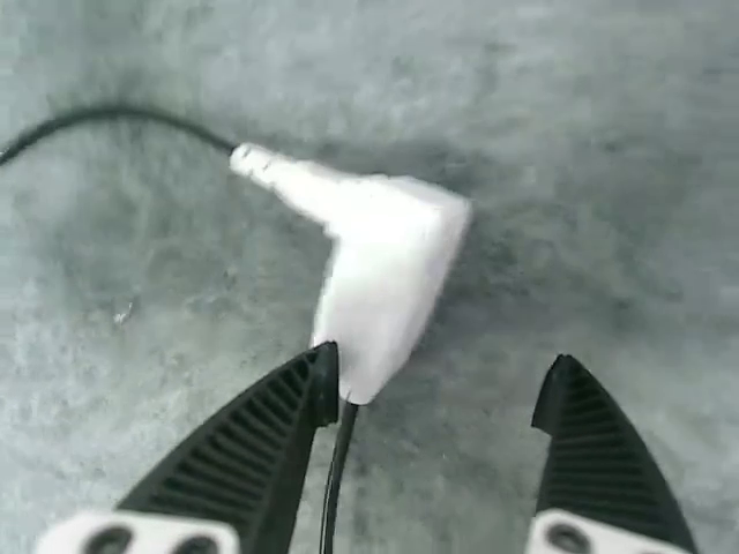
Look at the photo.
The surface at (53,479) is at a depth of 20.3 cm.
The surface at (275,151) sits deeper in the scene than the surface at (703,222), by 2.9 cm.
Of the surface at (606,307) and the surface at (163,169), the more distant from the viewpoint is the surface at (163,169).
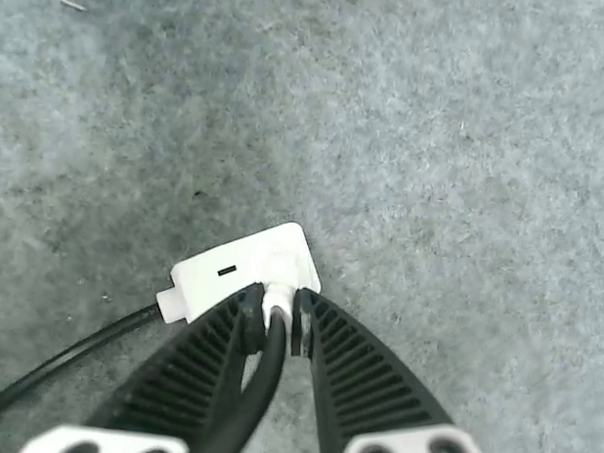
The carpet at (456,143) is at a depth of 20.3 cm.
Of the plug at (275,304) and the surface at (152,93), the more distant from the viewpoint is the surface at (152,93).
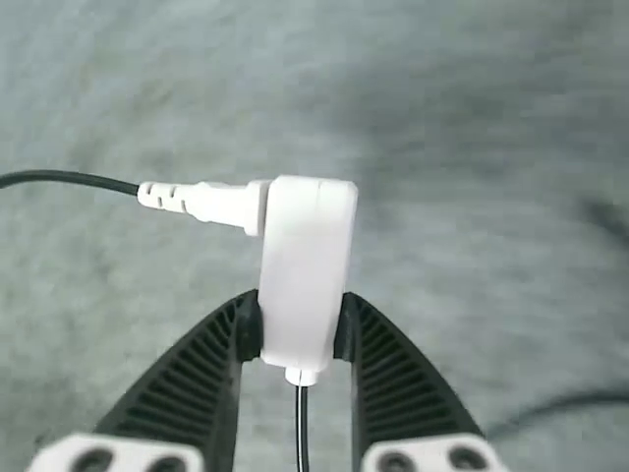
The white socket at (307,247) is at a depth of 11.9 cm.
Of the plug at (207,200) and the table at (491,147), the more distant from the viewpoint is the table.
